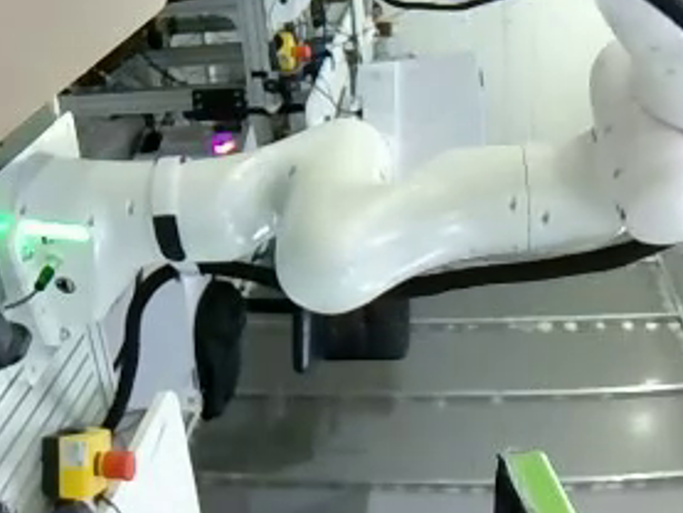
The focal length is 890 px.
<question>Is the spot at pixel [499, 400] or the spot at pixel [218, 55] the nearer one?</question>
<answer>The spot at pixel [218, 55].</answer>
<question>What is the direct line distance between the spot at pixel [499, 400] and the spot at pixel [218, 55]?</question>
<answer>209 cm.</answer>
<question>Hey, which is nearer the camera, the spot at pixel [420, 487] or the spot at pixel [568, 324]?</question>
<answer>The spot at pixel [420, 487].</answer>
